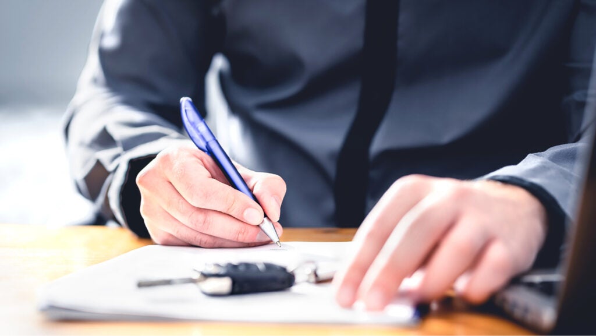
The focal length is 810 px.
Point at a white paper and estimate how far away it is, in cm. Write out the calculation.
Position in the image: (191, 304)
Opposite edges: (48, 286), (415, 310)
Size in the image = sqrt((415 - 48)^2 + (310 - 286)^2) = 368 px
Physical size ≈ 22.8 cm
Depth = focal length * physical size / size in the image = 810 * 22.8 / 368 = 50.2 cm
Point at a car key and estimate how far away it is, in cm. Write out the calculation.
Position in the image: (233, 279)
Opposite edges: (137, 283), (294, 277)
Size in the image = sqrt((294 - 137)^2 + (283 - 277)^2) = 157 px
Physical size ≈ 9.9 cm
Depth = focal length * physical size / size in the image = 810 * 9.9 / 157 = 51.1 cm
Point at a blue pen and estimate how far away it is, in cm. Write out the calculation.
Position in the image: (218, 156)
Opposite edges: (180, 99), (280, 246)
Size in the image = sqrt((280 - 180)^2 + (246 - 99)^2) = 178 px
Physical size ≈ 15.0 cm
Depth = focal length * physical size / size in the image = 810 * 15.0 / 178 = 68.3 cm
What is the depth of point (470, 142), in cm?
86.3
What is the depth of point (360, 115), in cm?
87.6
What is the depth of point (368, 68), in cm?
88.1
